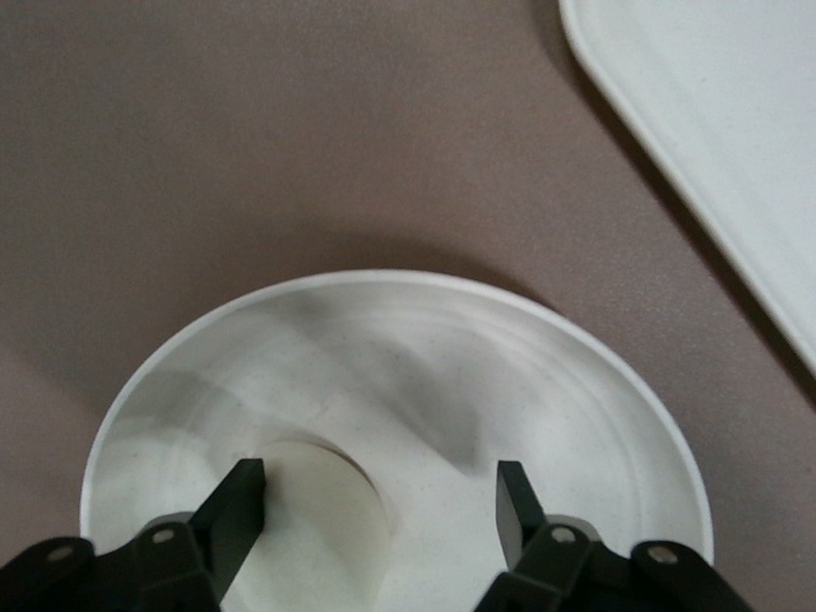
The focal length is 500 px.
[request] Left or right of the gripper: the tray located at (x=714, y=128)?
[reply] right
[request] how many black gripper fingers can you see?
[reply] there are two black gripper fingers in view.
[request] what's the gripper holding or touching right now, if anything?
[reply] maybe the pale rounded object by its left finger, hard to tell
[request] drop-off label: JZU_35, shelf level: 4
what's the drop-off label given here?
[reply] the drop-off label is JZU_35.
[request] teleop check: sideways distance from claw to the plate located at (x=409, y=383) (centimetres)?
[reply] 1.0 right
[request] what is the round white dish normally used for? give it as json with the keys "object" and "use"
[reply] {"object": "round white dish", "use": "holding or serving food"}
